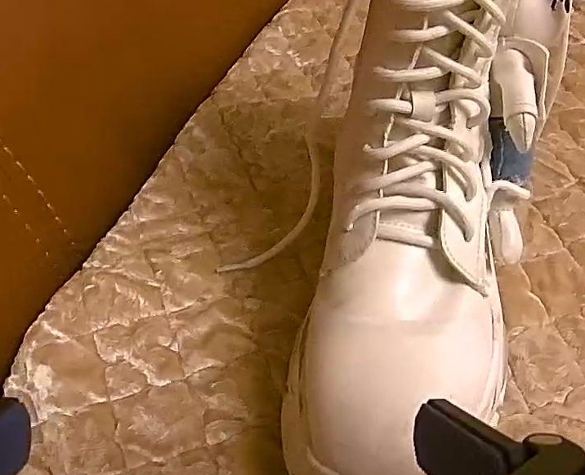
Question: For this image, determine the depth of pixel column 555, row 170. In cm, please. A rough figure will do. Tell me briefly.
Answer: Roughly 41 centimeters.

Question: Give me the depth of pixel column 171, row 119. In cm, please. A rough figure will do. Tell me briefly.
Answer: Somewhere near 45 centimeters.

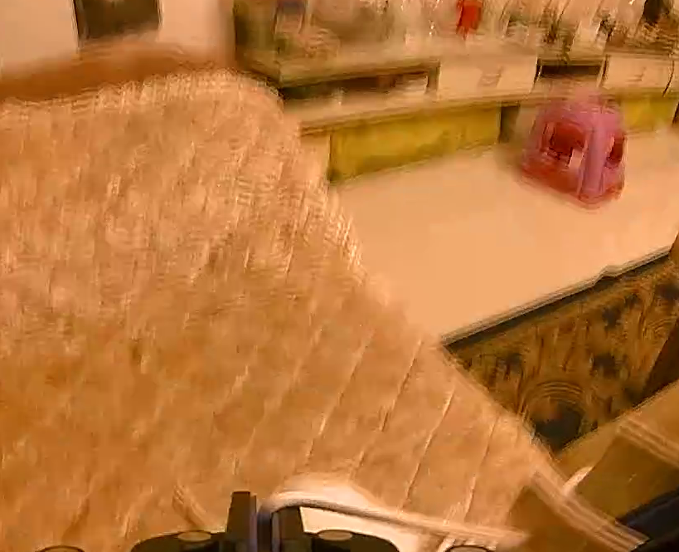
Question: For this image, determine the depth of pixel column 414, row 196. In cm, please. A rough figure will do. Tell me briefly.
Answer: Roughly 180 centimeters.

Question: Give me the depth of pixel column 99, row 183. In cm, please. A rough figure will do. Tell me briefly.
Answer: Somewhere near 63 centimeters.

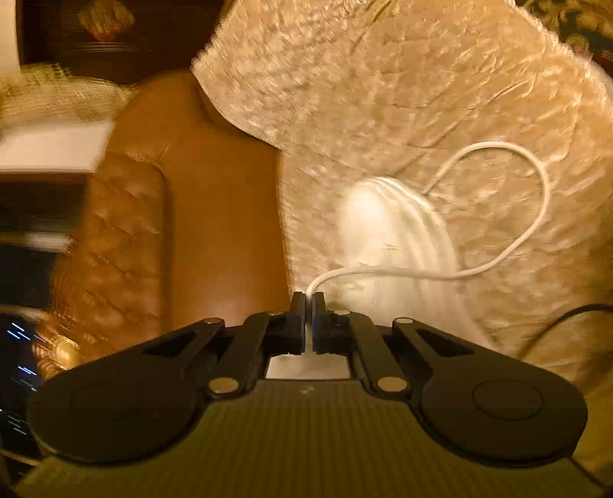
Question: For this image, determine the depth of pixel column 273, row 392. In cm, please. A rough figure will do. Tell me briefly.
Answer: Roughly 6 centimeters.

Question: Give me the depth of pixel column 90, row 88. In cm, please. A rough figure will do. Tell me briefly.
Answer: Somewhere near 112 centimeters.

